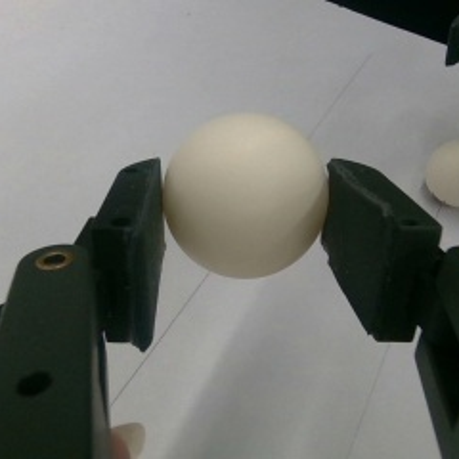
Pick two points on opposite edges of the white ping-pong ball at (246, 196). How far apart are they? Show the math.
Real size ≈ 3.9 cm
Endpoints: (189, 140), (303, 253)
Size in pixels = √((303 − 189)² + (253 − 140)²) = 161 px
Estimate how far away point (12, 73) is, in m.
0.286
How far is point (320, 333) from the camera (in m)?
0.196
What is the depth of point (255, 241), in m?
0.095
